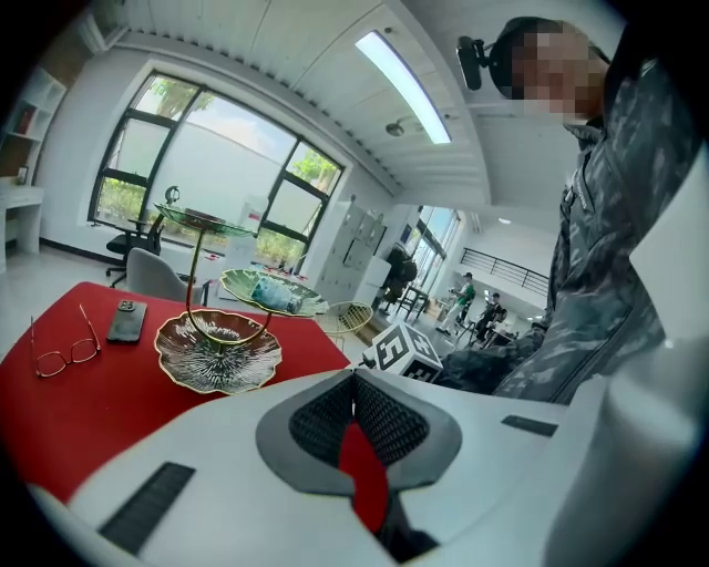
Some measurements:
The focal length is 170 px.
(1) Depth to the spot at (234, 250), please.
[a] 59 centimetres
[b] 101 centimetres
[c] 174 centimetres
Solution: c
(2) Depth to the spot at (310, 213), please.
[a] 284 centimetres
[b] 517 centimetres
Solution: a
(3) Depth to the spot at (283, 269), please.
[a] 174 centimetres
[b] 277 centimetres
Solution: b
